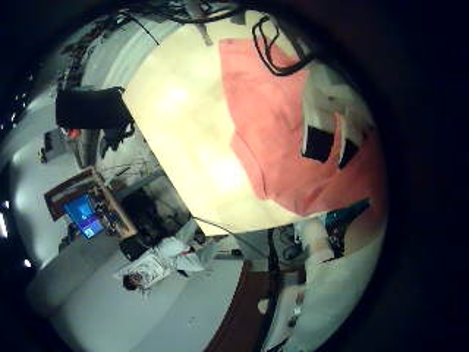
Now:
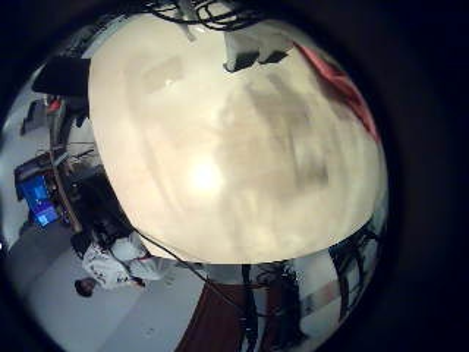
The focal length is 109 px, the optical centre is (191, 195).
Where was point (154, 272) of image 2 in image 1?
[198, 263]
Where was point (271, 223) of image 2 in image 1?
[272, 199]
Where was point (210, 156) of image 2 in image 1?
[238, 173]
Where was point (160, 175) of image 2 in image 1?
[215, 184]
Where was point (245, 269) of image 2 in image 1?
[267, 232]
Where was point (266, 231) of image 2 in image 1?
[271, 204]
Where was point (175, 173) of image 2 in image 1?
[223, 182]
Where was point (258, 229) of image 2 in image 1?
[267, 203]
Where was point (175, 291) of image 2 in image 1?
[214, 281]
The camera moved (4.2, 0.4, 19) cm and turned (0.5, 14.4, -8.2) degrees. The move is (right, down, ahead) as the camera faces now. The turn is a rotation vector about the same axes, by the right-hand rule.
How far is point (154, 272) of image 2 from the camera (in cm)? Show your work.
In image 1: (198, 263)
Lens distortion: too large to triangulate
Estimated depth ≈ 85.9 cm
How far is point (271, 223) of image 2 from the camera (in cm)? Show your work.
In image 1: (272, 199)
Lens distortion: too large to triangulate
Estimated depth ≈ 13.2 cm
